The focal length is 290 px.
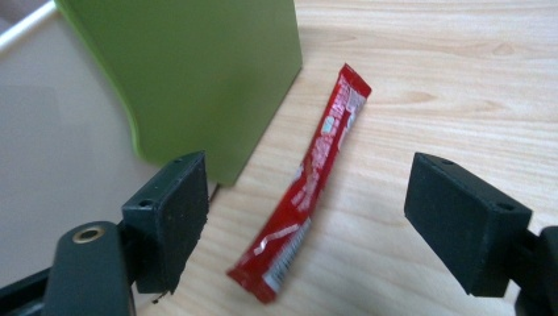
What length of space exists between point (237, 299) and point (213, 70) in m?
0.106

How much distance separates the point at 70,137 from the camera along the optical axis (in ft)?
0.273

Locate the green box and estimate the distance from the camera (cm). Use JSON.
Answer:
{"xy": [198, 73], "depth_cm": 12.2}

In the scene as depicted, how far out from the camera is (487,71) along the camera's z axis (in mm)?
188

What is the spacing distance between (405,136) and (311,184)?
70mm

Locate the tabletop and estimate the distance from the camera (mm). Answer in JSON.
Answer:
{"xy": [459, 79], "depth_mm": 188}

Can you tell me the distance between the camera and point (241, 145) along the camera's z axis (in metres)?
0.168

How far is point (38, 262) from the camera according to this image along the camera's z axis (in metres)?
0.081

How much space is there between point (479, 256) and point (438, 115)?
0.427ft

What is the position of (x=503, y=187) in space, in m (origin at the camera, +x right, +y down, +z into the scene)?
(0.111, 0.015, 0.140)

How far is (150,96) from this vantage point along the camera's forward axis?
0.102 m

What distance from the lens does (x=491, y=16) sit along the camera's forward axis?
224 millimetres

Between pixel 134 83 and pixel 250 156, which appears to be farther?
pixel 250 156

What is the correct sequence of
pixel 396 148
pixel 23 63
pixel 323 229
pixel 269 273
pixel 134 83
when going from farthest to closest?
1. pixel 396 148
2. pixel 323 229
3. pixel 269 273
4. pixel 134 83
5. pixel 23 63

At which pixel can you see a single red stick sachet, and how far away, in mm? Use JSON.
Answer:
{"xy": [305, 183], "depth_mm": 142}

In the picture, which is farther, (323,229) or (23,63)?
(323,229)

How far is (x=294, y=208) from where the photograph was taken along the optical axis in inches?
5.37

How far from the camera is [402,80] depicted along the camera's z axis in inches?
7.79

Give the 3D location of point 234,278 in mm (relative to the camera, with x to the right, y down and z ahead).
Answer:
(-18, 51, 121)
